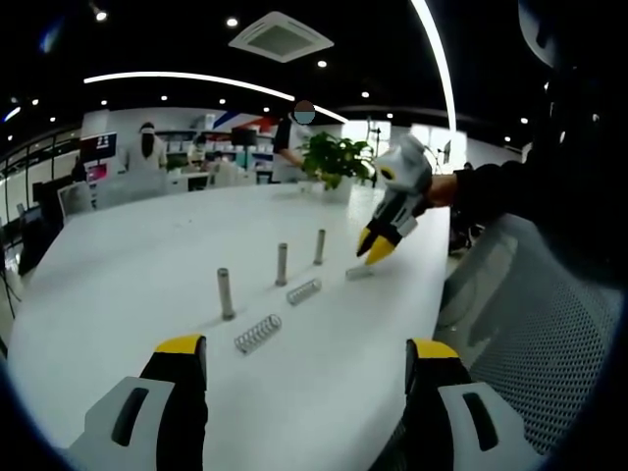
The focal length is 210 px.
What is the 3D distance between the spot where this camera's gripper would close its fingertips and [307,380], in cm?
6.4

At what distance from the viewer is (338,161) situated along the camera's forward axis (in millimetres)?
849

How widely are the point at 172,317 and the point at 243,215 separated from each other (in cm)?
46.2

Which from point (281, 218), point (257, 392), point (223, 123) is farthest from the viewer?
point (223, 123)

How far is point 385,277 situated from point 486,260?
0.577 feet

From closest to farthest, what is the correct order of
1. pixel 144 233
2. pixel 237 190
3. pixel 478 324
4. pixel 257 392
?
1. pixel 257 392
2. pixel 478 324
3. pixel 144 233
4. pixel 237 190

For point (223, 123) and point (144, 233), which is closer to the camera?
point (144, 233)

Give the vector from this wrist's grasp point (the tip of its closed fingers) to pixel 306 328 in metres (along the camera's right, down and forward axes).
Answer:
(-0.009, 0.033, 0.091)

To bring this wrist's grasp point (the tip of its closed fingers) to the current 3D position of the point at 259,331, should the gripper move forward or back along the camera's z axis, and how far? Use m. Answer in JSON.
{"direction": "forward", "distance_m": 0.076}

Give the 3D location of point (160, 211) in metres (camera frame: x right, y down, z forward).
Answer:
(-0.558, -0.112, 0.611)

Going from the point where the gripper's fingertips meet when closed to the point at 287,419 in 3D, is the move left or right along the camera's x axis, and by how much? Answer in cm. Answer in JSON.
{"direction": "left", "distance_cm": 2.1}

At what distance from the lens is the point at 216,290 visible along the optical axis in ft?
0.805

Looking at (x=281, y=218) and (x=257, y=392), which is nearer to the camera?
(x=257, y=392)

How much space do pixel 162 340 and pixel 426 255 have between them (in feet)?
1.644

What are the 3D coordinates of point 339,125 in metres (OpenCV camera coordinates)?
(0.725, -3.130, 4.904)

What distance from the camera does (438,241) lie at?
21.13 inches

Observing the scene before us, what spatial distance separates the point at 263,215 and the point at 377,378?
55.6 cm

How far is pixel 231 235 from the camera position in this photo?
438 mm

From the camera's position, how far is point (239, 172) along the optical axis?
2.894m

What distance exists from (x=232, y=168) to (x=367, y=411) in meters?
3.075

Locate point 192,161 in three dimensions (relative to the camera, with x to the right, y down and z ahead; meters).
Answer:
(-2.101, -1.422, 3.034)

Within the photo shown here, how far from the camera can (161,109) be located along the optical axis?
2.898 metres

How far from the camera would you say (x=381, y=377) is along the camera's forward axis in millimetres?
149

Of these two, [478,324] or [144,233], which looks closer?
[478,324]

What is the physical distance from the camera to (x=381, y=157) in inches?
11.11

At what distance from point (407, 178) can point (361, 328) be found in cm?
20.8

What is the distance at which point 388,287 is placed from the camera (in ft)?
0.968
